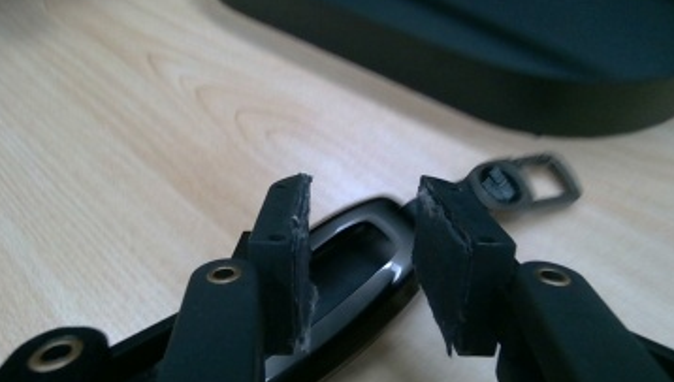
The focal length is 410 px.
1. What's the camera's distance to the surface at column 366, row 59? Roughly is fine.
19 centimeters.
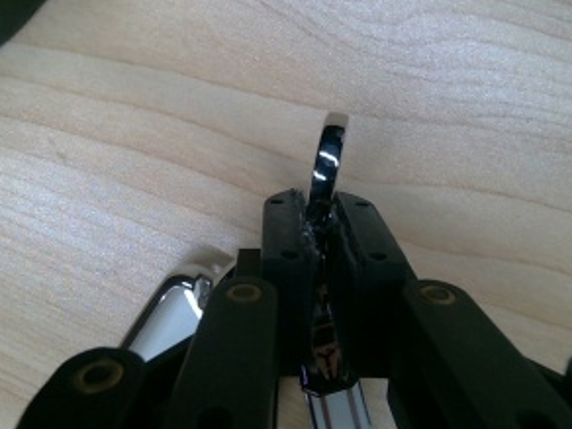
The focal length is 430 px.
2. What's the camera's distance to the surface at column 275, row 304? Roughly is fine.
7 centimeters.
